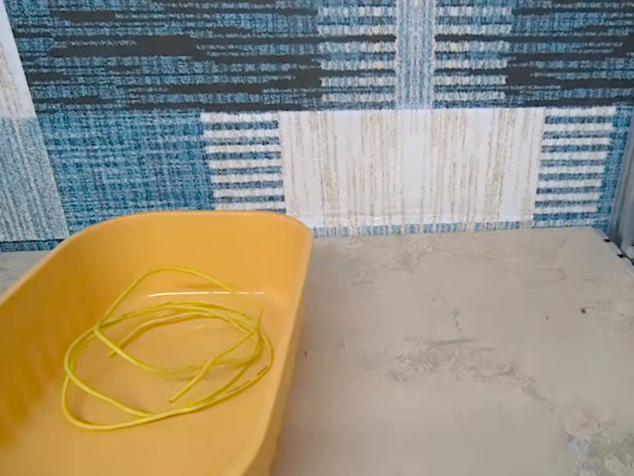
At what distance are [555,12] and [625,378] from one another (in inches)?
11.92

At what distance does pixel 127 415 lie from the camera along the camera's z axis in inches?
12.41

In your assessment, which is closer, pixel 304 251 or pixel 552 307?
pixel 304 251

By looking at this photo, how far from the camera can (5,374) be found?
0.302 meters

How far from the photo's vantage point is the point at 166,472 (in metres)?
0.276

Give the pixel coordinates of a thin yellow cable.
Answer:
[168, 346]

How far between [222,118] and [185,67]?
50 millimetres

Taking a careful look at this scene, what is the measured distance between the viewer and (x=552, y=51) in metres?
0.443

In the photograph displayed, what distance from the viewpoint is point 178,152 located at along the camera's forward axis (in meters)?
0.508

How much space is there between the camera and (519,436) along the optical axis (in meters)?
0.271

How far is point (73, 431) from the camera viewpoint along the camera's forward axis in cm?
30.9

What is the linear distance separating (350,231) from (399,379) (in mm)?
232

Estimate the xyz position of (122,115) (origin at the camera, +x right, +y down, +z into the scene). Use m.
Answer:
(-0.169, -0.102, 0.498)

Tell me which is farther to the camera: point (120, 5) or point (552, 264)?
point (120, 5)

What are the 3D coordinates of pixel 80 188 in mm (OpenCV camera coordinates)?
(-218, -43, 528)

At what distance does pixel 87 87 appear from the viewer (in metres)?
0.490

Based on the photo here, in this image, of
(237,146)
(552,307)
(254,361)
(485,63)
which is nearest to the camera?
(254,361)

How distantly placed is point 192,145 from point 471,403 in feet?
1.121
